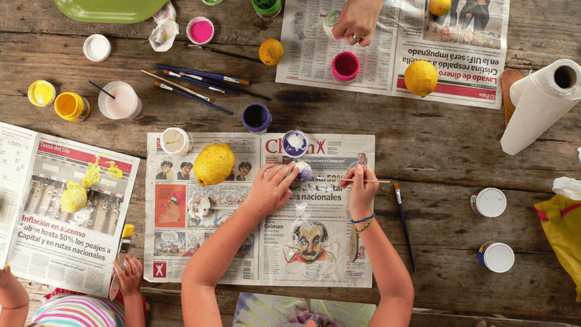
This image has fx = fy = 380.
Operator: how wide is the lemon located at (214, 164), more than 1 inch?
Robot: yes
Operator: Not the length, the width: how wide is the open paint jar located at (120, 101)? Roughly is fine.
Robot: 4 inches
Operator: Say the depth of the open paint jar located at (120, 101). Roughly is fine.
Robot: 36 inches
Operator: the depth at the lemon located at (214, 164)? Roughly is fine.
Robot: 33 inches
Operator: the newspaper located at (274, 232) broader than 30 inches
Robot: no
Operator: So how far away from us is the paintbrush located at (405, 225) in this picture? Roughly is fine.
Robot: 35 inches
